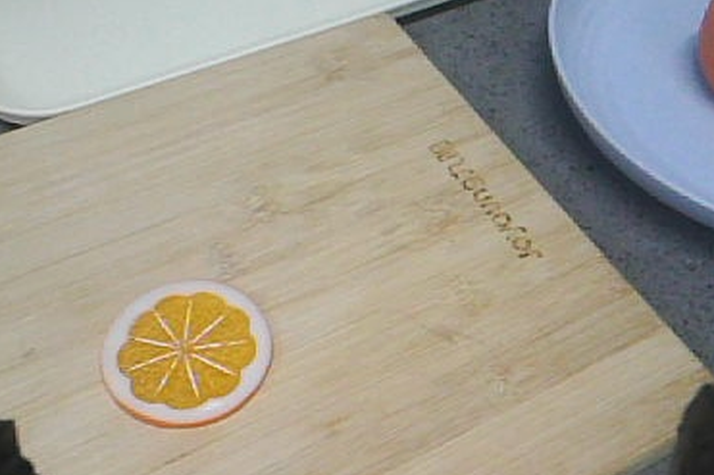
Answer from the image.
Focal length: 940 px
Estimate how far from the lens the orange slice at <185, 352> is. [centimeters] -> 32.3 centimeters.
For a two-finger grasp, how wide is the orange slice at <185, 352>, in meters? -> Around 0.056 meters, I'd say.
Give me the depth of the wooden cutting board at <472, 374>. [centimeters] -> 32.8 centimeters or so.
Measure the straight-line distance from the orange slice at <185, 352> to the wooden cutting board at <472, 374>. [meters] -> Around 0.099 meters, point to point.
